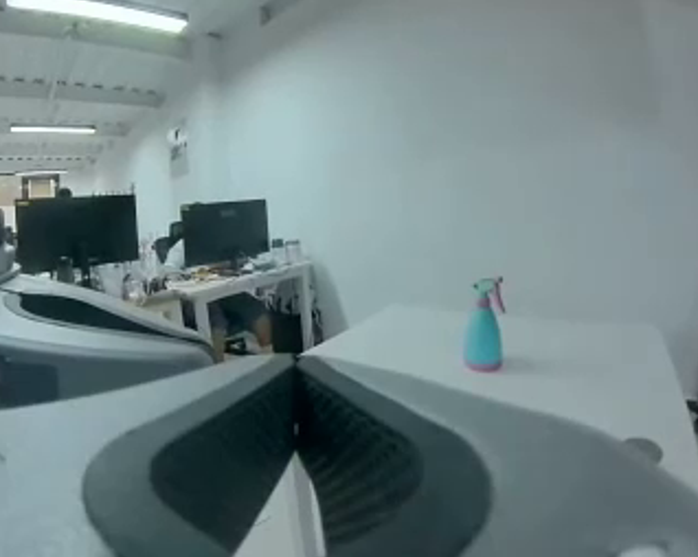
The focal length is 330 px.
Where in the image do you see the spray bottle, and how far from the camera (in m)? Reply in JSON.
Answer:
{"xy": [486, 325], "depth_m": 0.666}

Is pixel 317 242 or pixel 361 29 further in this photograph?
pixel 317 242

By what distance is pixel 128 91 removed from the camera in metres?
3.025

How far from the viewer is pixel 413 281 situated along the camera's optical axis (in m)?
1.847

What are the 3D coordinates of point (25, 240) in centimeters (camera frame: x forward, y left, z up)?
(104.4, 139.1, 8.1)

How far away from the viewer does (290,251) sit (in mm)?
2062

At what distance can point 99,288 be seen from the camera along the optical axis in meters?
1.284

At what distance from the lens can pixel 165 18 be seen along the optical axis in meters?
1.379

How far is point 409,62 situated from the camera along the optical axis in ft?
4.860

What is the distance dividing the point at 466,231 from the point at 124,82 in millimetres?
3928

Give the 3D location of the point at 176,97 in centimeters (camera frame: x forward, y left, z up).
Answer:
(261.2, 168.3, 172.0)

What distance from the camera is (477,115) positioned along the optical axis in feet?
4.551

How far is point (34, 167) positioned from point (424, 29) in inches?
216.37

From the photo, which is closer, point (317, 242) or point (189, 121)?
point (317, 242)

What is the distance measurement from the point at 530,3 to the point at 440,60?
0.506 meters

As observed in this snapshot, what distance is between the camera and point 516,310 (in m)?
1.552

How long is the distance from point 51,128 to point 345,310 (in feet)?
13.647

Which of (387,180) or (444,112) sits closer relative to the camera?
(444,112)
